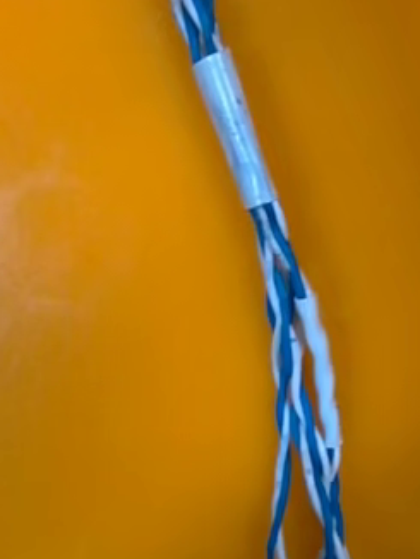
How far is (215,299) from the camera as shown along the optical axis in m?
0.098

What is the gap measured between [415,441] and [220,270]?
39 millimetres

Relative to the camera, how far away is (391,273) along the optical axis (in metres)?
0.096

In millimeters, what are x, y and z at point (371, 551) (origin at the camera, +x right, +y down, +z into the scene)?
(25, 43, 102)

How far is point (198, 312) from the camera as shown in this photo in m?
0.099

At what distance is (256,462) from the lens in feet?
0.332

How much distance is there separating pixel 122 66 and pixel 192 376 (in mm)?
44

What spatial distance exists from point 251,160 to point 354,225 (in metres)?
0.018

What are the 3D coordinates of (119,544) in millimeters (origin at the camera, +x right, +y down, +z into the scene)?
(-14, 41, 105)

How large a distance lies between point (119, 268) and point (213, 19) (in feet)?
0.117

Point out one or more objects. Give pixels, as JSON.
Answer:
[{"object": "twisted blue-and-white cable", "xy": [246, 155]}]

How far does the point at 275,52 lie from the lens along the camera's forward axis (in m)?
0.092

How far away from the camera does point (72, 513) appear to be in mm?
105

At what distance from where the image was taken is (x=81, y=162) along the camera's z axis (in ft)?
0.317

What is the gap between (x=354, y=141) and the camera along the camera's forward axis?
0.306 ft
